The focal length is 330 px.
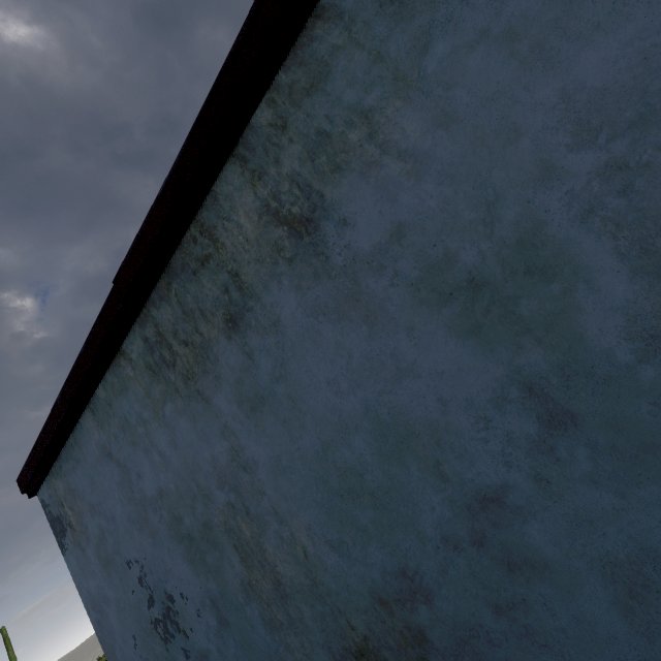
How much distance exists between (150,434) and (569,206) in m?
2.83

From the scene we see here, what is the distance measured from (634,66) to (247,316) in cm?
185

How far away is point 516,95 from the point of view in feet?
3.93

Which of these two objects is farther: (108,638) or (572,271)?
(108,638)

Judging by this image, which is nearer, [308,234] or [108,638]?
[308,234]

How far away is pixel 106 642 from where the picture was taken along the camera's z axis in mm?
3096

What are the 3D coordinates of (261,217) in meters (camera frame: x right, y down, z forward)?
(-0.38, -0.62, 1.80)

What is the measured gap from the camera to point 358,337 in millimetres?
1583

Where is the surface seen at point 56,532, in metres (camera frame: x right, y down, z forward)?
(-2.85, 2.10, 3.44)

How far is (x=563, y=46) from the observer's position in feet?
3.69

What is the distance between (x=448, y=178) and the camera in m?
1.33

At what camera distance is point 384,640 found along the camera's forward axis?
1652mm

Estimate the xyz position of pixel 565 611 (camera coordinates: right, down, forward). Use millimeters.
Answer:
(896, 1074, 1261)

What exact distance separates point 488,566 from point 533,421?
662 millimetres

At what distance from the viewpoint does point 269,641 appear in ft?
6.73

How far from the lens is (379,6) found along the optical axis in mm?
1408

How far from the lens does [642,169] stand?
1.05 metres

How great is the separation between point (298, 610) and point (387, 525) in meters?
0.88

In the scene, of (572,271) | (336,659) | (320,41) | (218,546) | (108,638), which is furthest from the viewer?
(108,638)

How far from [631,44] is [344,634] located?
2.77 metres

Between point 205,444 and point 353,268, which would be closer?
point 353,268

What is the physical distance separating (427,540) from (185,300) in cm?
192

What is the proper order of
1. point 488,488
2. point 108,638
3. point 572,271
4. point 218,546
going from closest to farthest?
1. point 572,271
2. point 488,488
3. point 218,546
4. point 108,638
